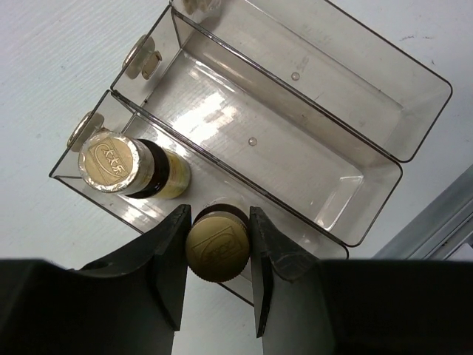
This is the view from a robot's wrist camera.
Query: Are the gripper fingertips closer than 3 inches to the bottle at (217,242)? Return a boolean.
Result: true
